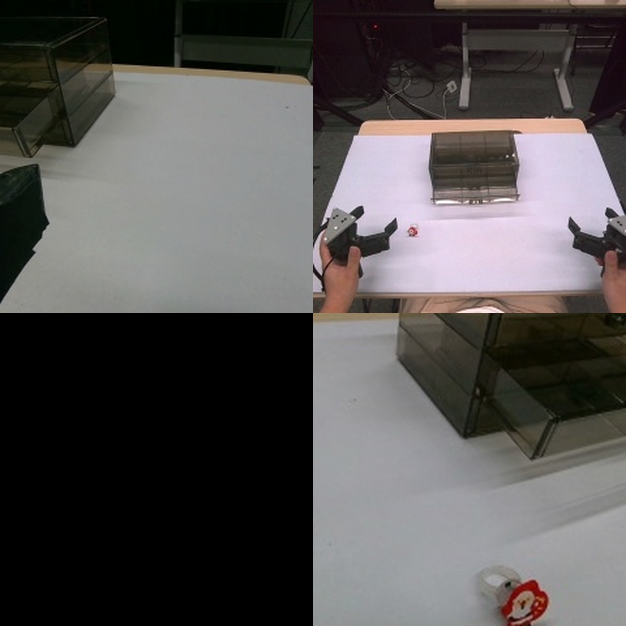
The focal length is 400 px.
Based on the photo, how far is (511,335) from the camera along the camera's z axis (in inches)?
10.01

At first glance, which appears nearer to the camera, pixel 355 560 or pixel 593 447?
pixel 355 560

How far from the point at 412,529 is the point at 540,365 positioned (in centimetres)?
14.9

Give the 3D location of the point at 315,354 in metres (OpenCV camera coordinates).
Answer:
(-0.143, -0.107, 0.352)

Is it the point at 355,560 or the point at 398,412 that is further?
the point at 398,412

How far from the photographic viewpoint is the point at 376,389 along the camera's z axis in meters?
0.33

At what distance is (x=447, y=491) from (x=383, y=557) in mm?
63

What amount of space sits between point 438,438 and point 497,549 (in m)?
0.10

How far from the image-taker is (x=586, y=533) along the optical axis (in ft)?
0.81

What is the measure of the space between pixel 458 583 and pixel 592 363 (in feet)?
0.66

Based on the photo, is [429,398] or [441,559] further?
[429,398]

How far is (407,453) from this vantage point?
271 millimetres

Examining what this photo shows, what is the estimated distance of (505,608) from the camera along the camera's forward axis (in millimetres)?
180

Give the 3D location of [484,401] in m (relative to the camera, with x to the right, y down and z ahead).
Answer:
(0.009, -0.046, 0.270)

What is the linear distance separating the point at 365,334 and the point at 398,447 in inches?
7.55

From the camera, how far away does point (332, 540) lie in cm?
20.7

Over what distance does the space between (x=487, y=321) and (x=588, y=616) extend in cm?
17.4

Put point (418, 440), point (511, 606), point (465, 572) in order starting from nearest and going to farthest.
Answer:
point (511, 606) < point (465, 572) < point (418, 440)

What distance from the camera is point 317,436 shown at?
26.7 cm

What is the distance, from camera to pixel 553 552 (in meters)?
0.23

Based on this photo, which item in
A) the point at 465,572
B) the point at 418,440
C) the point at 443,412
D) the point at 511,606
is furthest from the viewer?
the point at 443,412

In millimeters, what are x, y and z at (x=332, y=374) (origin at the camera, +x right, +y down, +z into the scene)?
(-120, -83, 332)

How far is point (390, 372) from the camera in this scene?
1.150 ft
